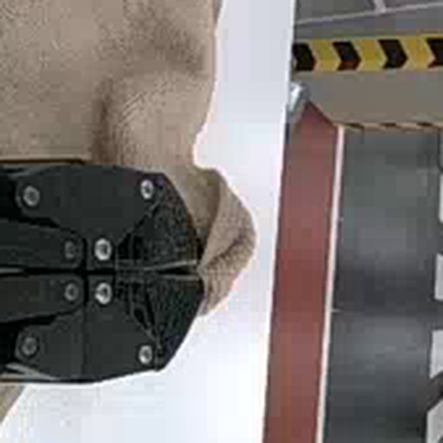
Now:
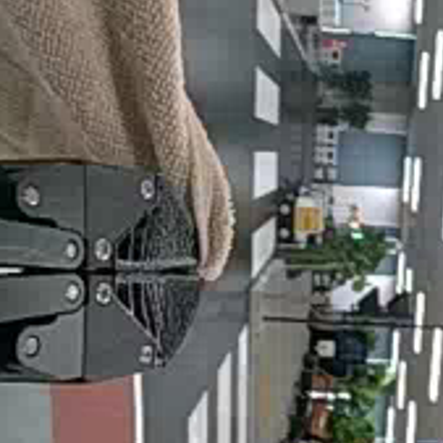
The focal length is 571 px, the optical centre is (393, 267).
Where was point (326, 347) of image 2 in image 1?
out of view
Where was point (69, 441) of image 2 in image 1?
out of view
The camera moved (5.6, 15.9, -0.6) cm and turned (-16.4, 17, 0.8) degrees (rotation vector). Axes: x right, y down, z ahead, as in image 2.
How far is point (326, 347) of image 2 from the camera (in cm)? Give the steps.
Match in image 1: out of view, so can't triangulate
Estimated depth ~ 1420.0 cm
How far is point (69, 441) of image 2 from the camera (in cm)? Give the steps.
Match in image 1: out of view, so can't triangulate
Estimated depth ~ 248.3 cm
